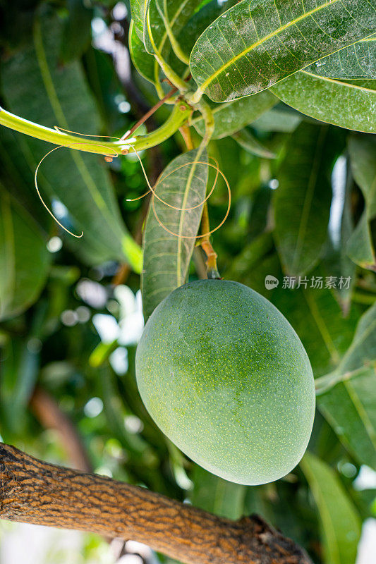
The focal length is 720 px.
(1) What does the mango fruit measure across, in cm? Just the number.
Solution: 9.0
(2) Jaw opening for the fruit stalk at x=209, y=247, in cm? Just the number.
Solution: 0.5
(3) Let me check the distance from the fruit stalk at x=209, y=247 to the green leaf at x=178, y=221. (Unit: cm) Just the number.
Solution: 2.0
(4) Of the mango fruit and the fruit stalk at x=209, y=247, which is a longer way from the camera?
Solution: fruit stalk
